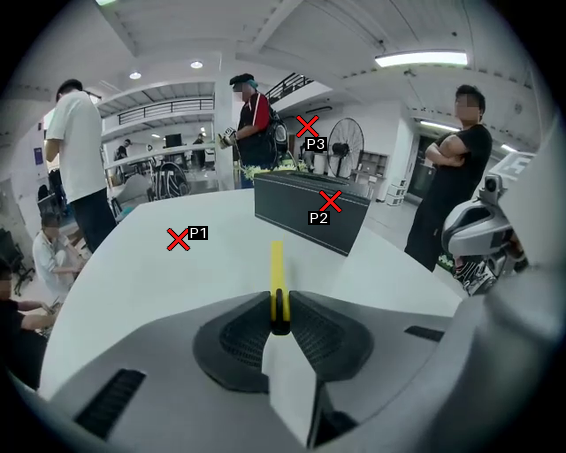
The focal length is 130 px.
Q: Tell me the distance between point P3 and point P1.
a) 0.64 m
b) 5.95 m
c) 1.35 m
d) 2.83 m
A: b
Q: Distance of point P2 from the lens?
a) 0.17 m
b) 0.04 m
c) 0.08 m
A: a
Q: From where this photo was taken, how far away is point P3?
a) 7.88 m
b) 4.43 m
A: b
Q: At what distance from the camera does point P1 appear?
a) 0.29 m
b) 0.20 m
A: b
